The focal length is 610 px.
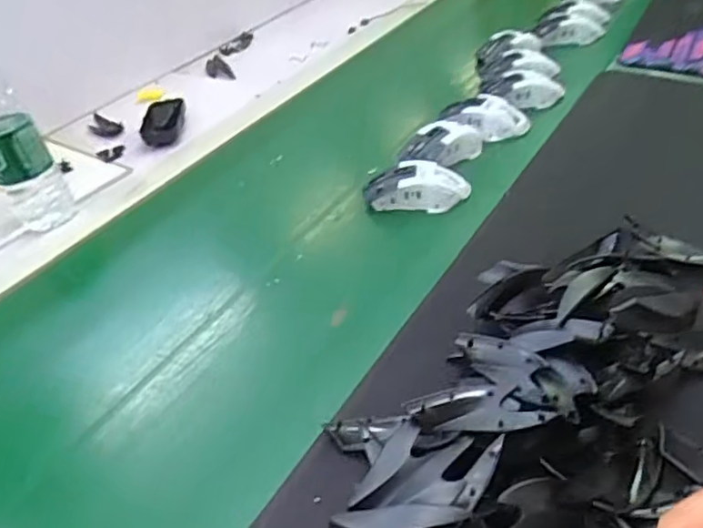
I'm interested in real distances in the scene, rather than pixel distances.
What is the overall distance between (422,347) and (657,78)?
620 millimetres

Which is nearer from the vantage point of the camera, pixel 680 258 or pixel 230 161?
pixel 680 258

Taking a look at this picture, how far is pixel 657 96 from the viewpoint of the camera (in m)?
0.84

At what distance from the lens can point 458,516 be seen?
0.35 m

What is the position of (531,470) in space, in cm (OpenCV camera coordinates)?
(12.0, 13.7, 40.1)

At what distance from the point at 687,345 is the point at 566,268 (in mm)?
112

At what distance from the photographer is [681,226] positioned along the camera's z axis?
76.4cm

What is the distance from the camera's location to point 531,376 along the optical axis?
0.42 meters

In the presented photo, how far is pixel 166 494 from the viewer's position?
76.0cm

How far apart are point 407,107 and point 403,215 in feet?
2.74

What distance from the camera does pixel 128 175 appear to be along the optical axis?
80.2 centimetres

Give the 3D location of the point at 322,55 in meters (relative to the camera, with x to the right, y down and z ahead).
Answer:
(-0.052, -0.378, 1.114)

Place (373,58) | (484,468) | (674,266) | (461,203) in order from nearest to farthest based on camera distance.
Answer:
1. (484,468)
2. (674,266)
3. (461,203)
4. (373,58)

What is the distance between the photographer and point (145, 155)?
828mm

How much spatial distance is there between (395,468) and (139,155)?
59.9 centimetres

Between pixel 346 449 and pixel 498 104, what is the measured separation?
550mm

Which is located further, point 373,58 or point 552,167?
point 373,58

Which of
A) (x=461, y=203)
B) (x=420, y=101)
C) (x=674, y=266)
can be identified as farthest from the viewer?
(x=420, y=101)

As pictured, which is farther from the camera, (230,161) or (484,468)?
(230,161)

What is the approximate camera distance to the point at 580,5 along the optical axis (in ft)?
3.67

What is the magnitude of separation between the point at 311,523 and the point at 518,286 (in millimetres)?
243

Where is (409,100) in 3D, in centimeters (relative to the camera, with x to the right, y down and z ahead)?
(13.7, -38.3, 143.0)

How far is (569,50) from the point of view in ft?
3.44
